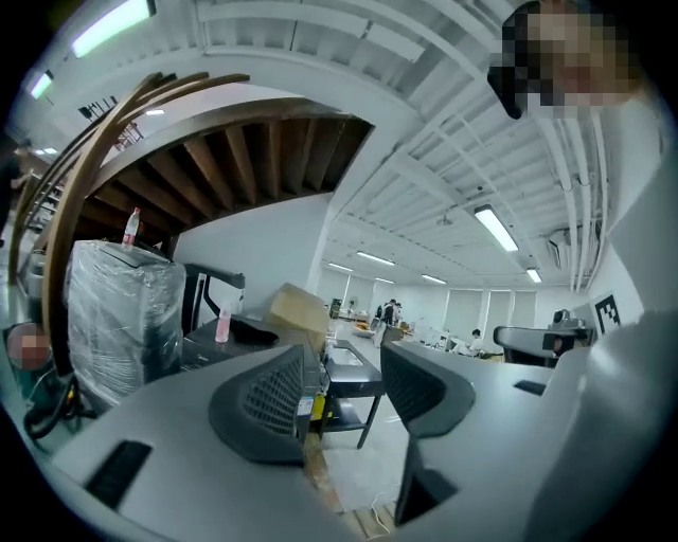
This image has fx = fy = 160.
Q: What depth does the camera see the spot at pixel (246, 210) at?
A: About 169.5 centimeters
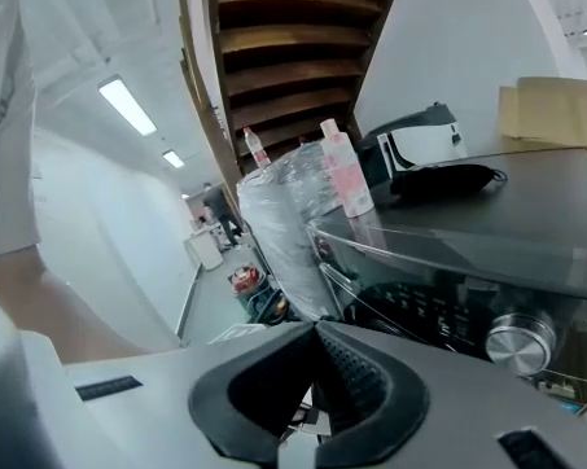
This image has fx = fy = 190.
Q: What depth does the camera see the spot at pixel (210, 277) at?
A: About 319.8 centimeters
